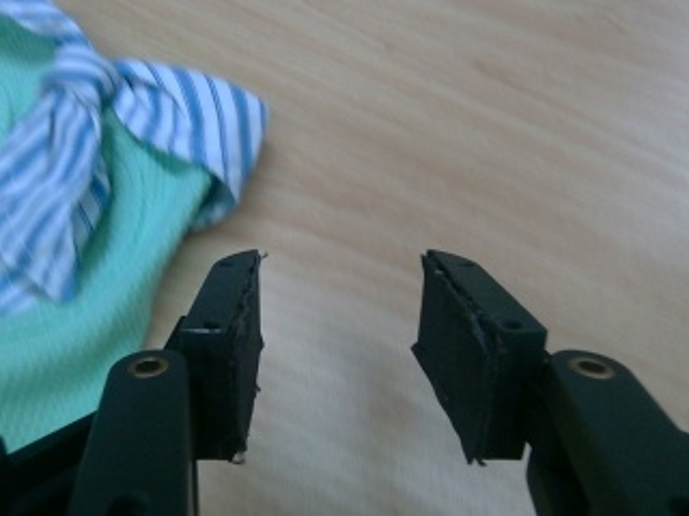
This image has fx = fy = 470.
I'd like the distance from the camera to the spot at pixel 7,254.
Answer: About 12.8cm.
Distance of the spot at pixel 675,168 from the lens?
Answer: About 18.1cm.
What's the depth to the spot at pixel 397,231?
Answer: About 15.7cm.
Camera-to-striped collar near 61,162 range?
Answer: About 13.7cm.
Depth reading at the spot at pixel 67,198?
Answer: About 13.3cm.
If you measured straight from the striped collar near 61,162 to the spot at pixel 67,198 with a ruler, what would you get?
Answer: About 1.3cm.
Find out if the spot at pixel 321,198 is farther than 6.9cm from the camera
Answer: Yes.
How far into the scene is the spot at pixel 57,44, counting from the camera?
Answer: About 16.1cm.
